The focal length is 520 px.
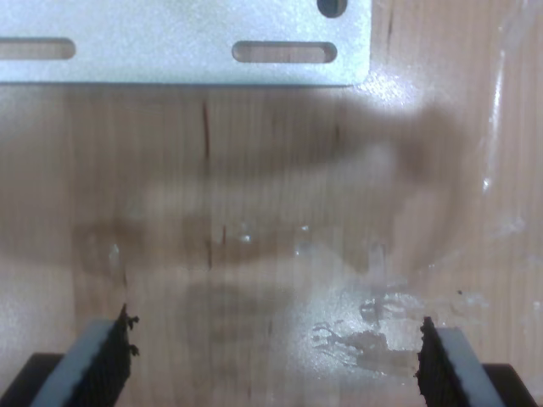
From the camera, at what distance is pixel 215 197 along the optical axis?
16.7 cm

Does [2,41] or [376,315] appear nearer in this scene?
[2,41]

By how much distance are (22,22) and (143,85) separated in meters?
0.04

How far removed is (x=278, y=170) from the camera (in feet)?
0.55

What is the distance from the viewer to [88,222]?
16.5cm

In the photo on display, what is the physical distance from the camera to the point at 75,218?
0.540 feet

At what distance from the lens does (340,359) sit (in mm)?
181

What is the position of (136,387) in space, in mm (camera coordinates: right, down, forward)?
(-48, 63, 177)

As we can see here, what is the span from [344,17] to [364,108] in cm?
2.8

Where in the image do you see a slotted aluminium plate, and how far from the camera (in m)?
(187,42), 0.153 m

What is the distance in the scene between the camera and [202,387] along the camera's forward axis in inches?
7.03

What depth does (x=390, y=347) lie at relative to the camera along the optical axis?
0.594 ft

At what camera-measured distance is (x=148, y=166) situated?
163 millimetres

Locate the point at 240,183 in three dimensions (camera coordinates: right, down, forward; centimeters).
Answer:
(-1.2, -0.6, 16.6)

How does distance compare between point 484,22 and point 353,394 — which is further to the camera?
point 353,394

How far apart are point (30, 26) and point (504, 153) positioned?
0.15 metres
